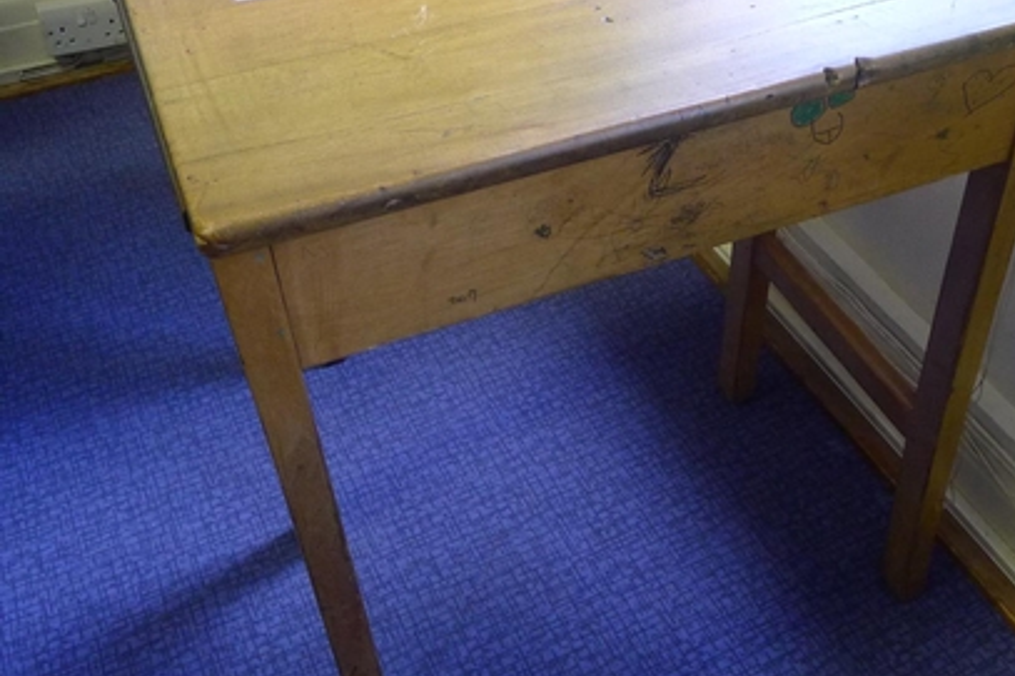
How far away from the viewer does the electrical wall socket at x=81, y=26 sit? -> 2.50 metres
